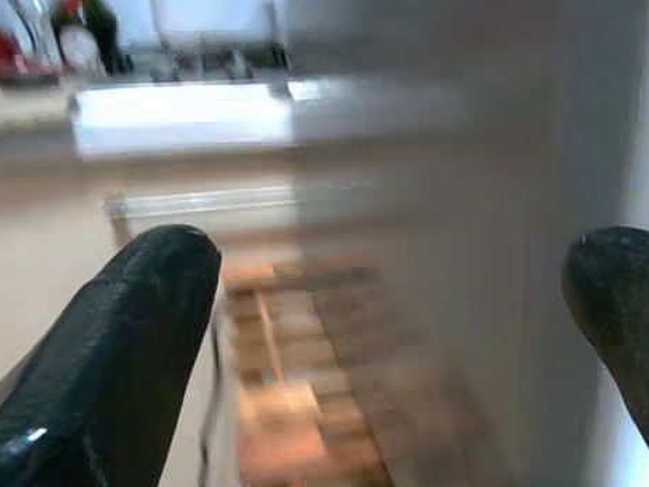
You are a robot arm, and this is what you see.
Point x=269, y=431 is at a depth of 352 mm.
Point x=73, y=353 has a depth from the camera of 63 mm.
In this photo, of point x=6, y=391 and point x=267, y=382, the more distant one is point x=267, y=382.
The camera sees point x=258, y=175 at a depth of 548 mm.
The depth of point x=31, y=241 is 538 mm.
